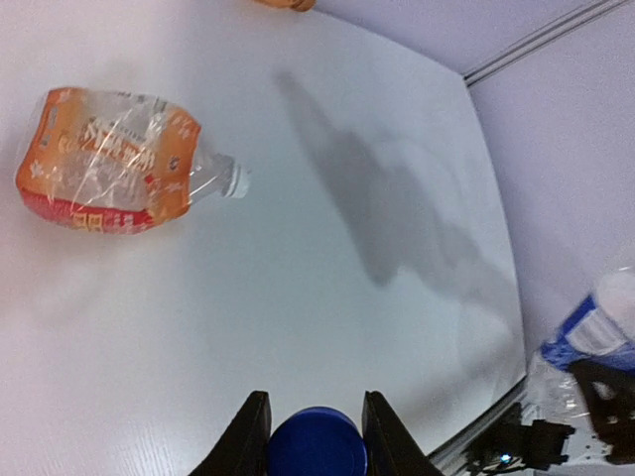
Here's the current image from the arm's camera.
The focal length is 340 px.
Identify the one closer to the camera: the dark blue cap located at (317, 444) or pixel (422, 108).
the dark blue cap located at (317, 444)
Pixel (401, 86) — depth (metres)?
0.532 metres
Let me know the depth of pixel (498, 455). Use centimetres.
45.7 centimetres
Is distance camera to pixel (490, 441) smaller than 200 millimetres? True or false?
false
